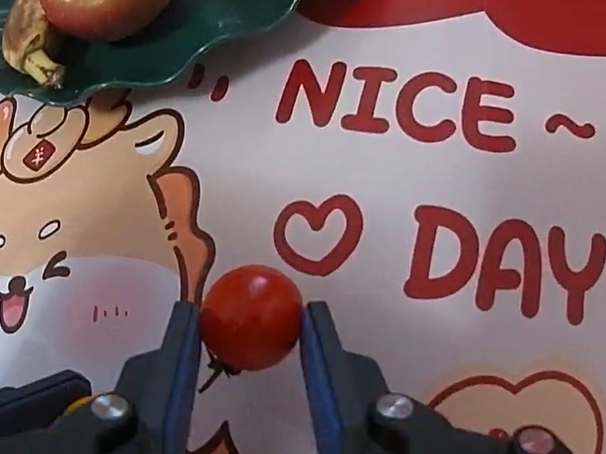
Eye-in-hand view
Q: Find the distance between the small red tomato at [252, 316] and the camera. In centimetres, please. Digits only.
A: 11.2
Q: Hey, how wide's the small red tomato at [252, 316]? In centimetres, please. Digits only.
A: 2.5
